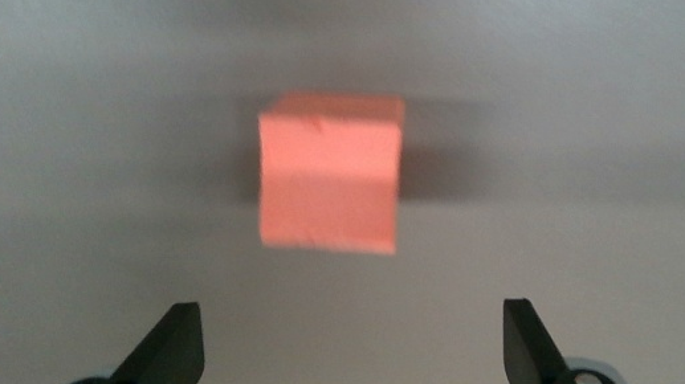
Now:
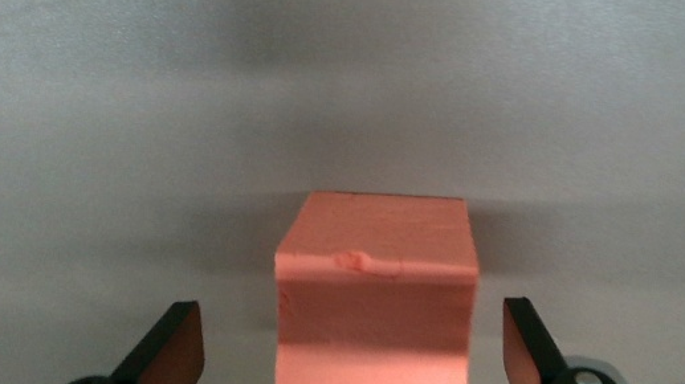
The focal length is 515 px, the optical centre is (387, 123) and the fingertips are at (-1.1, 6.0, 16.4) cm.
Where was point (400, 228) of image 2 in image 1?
[351, 105]
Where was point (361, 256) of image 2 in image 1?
[319, 117]
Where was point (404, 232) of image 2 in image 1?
[353, 107]
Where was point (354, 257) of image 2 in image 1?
[314, 117]
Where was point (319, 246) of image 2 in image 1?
[291, 110]
